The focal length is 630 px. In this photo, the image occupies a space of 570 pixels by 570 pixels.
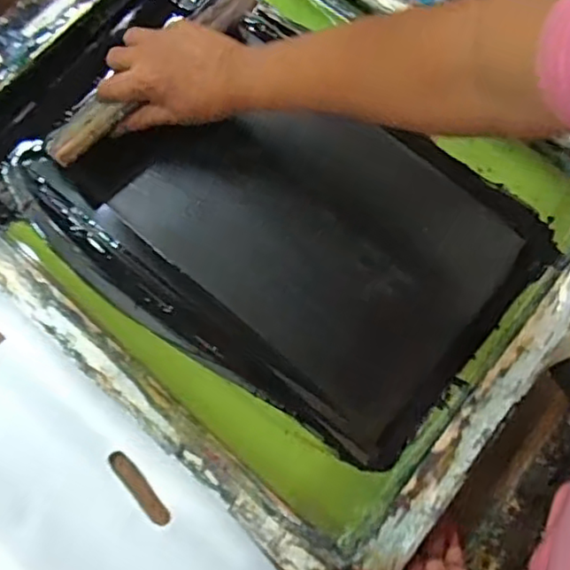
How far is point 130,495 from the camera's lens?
1.879ft

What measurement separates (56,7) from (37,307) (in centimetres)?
29.8

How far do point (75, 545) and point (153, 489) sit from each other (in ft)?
0.244

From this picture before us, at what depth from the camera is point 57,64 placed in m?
0.594

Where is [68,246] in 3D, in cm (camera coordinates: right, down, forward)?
(-20.5, -3.8, 58.6)

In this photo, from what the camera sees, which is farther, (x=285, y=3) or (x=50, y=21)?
(x=285, y=3)

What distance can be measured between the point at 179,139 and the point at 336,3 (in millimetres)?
214

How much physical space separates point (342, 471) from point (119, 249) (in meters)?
0.276

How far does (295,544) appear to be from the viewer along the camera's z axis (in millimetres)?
521

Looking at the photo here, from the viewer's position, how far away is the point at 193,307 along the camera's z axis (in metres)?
0.584

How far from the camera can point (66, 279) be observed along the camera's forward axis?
1.900ft

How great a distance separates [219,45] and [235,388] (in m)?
0.297

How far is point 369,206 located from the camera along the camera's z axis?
0.605m

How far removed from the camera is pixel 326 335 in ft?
1.938

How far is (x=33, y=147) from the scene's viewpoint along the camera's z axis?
591 millimetres

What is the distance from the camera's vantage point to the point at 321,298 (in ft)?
1.944

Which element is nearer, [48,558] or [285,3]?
[48,558]

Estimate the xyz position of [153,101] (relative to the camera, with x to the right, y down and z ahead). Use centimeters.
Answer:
(-11.8, -16.5, 54.1)

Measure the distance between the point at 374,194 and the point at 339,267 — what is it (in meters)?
0.080

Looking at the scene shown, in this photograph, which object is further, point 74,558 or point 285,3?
point 285,3

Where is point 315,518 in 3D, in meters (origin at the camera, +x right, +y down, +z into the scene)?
(0.022, 0.186, 0.561)
